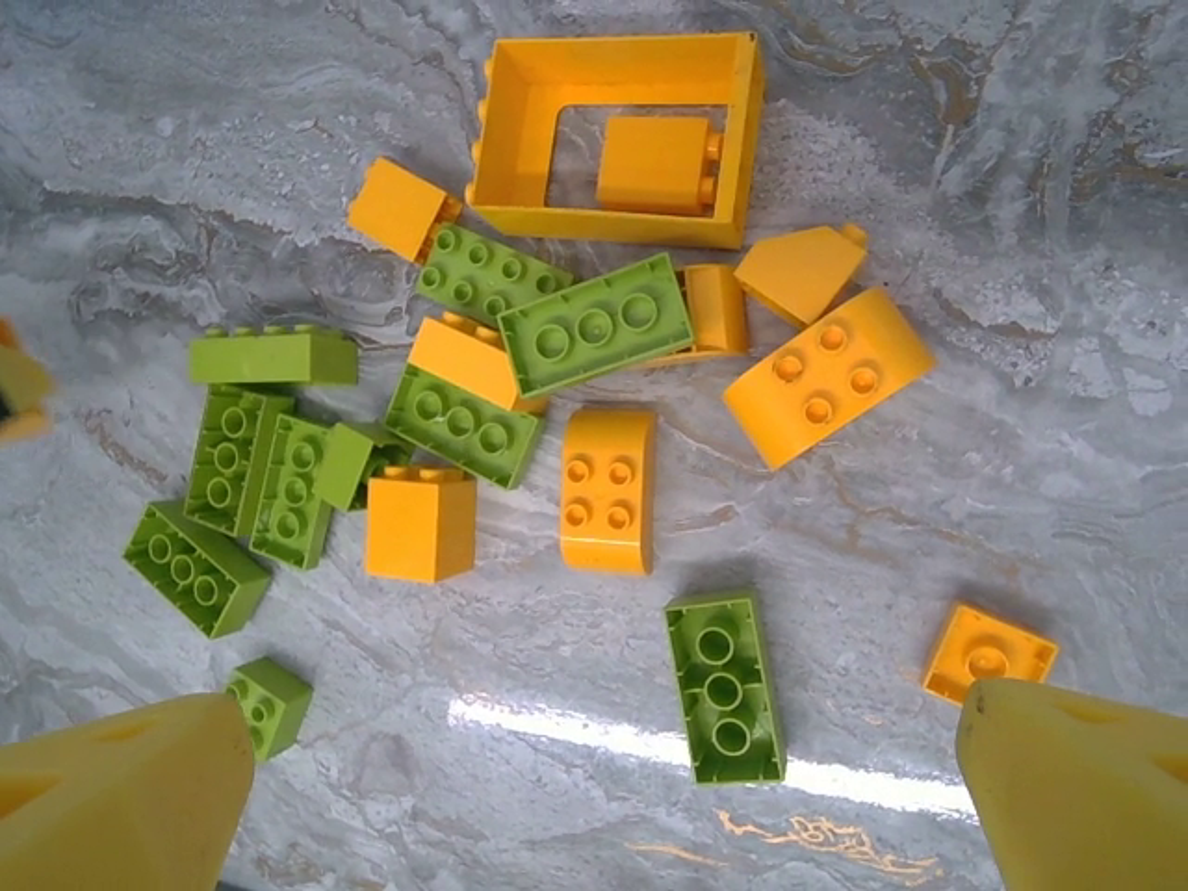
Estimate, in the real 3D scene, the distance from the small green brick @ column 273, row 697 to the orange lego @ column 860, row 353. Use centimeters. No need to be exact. Roughly 28 cm in a straight line.
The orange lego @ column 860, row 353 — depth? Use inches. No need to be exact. It's about 9 in away.
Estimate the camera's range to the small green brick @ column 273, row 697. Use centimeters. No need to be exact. That's 31 cm.
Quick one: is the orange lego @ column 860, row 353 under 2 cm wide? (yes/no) no
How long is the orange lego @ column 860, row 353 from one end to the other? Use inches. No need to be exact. It's 2 in long.
